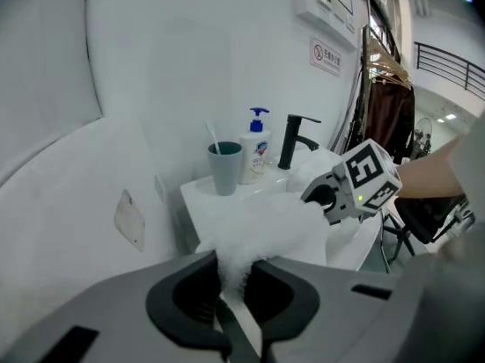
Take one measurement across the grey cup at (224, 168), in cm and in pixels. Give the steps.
Physical size ≈ 13.1 cm
Opposite edges: (224, 141), (224, 194)
Apparent size = 194 - 141 = 53 px
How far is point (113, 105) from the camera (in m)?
0.219
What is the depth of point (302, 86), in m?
0.389
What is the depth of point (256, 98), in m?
0.360
